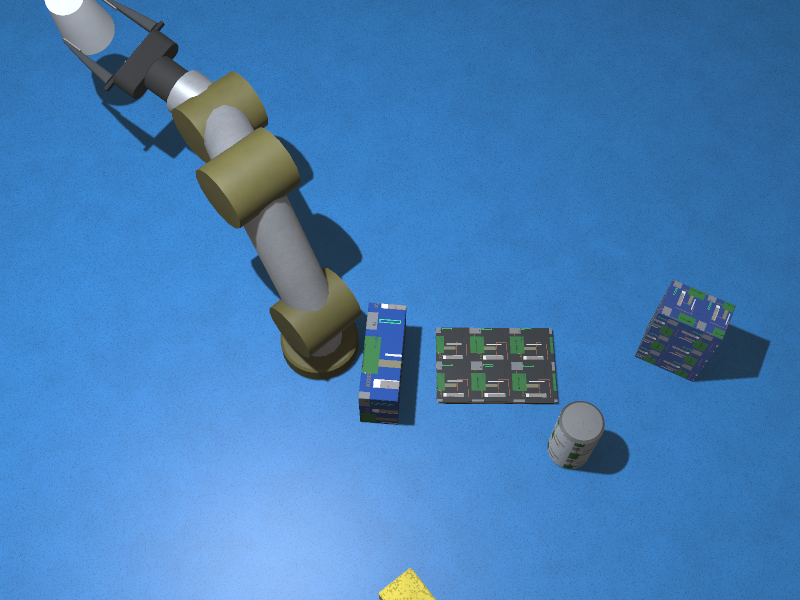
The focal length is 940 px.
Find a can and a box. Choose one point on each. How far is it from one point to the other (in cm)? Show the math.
Can: pixel (575, 434), depth ≈ 134.4 cm
Box: pixel (382, 364), depth ≈ 141.7 cm
Gap in the image plane ≈ 29.2 cm
Depth gap = 141.7 - 134.4 = 7.3 cm
Straight-line distance = sqrt(gap in the image plane^2 + depth gap^2) = sqrt(29.2^2 + 7.3^2) = 30.1 cm
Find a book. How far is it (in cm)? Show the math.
Pixel: (495, 366)
Edge pixels: (436, 366), (554, 366)
Apparent size = 554 - 436 = 118 px
Actual size ≈ 19.0 cm
Distance from the camera = focal length * actual size / apparent size = 940 * 19.0 / 118 = 151.4 cm
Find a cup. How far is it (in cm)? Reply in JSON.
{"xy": [82, 24], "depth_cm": 139.5}
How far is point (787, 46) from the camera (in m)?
1.85
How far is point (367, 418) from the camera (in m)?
1.46
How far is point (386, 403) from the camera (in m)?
1.40
